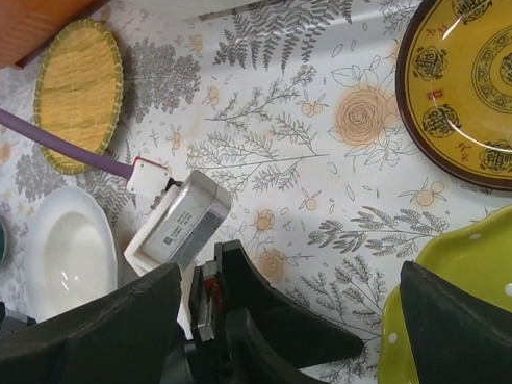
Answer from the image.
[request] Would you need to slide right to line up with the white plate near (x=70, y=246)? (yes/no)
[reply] No
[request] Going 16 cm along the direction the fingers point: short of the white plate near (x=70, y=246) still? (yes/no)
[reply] Yes
